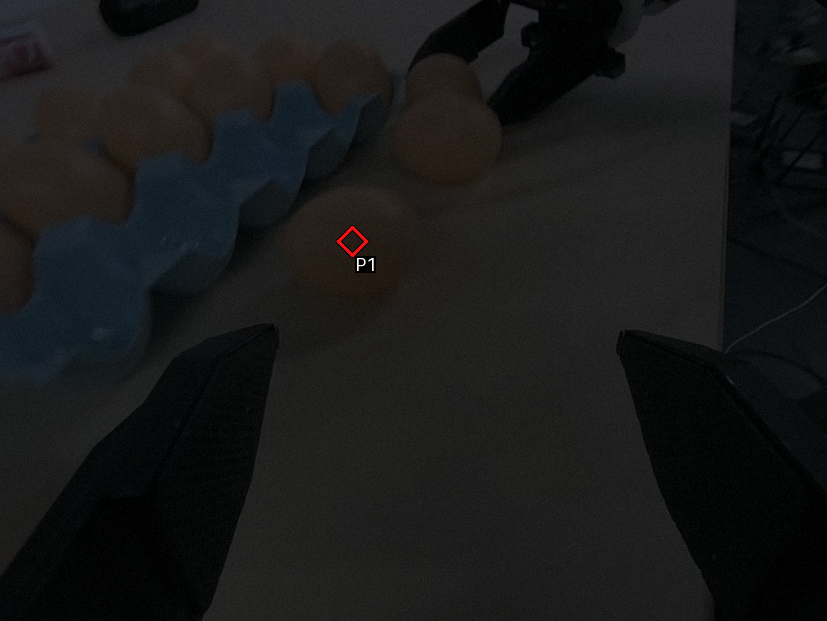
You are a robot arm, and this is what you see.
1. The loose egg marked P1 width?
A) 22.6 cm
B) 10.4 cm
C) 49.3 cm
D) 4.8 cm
D)
